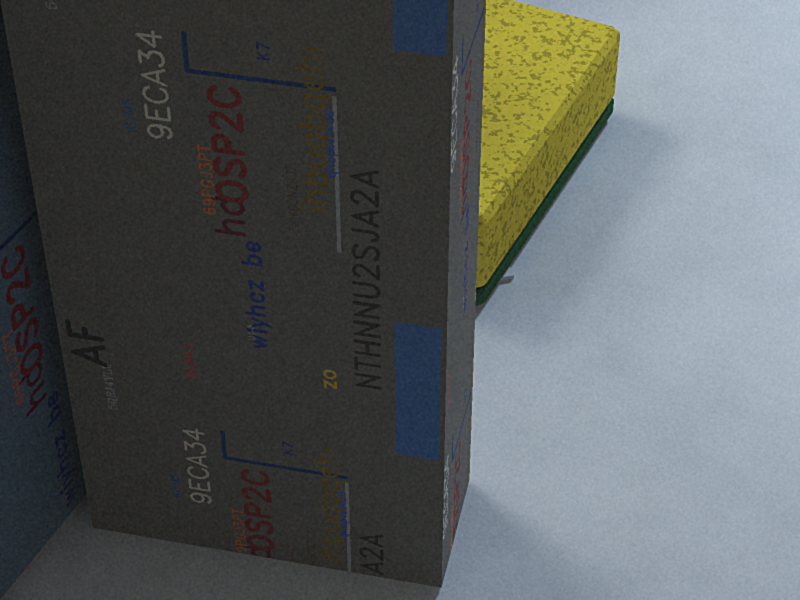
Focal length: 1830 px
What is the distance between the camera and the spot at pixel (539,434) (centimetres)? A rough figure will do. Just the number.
50
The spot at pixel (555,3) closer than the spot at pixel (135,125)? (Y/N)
N
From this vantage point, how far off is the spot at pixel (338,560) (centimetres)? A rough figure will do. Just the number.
46
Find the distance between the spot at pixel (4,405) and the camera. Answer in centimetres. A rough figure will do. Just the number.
43
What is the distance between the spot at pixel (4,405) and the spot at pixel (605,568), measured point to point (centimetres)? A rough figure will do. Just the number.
15
